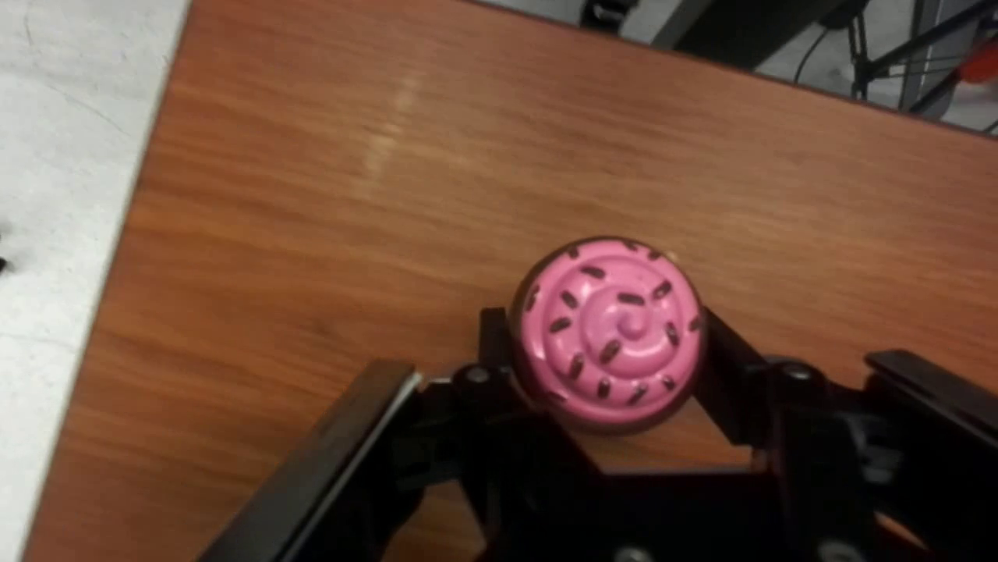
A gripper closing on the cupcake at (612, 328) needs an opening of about 4.6 centimetres.
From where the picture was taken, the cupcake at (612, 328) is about 12.8 centimetres away.
